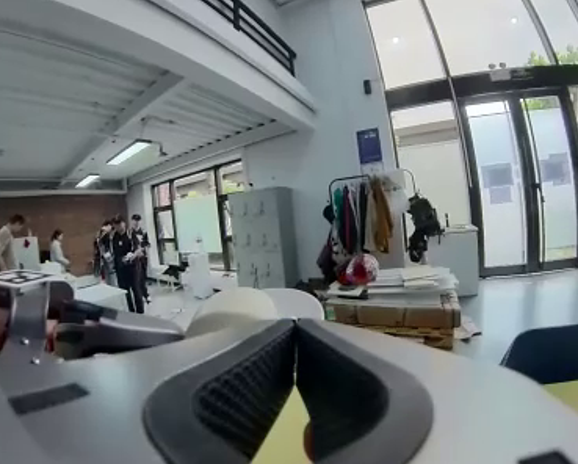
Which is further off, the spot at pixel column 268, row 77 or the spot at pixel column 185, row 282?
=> The spot at pixel column 185, row 282.
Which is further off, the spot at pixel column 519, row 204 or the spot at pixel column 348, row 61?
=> The spot at pixel column 348, row 61.
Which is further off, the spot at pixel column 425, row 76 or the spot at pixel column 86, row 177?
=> The spot at pixel column 86, row 177.
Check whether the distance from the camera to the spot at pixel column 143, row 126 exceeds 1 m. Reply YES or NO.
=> YES.
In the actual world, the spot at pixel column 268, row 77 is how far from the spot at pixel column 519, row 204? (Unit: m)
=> 3.46 m.
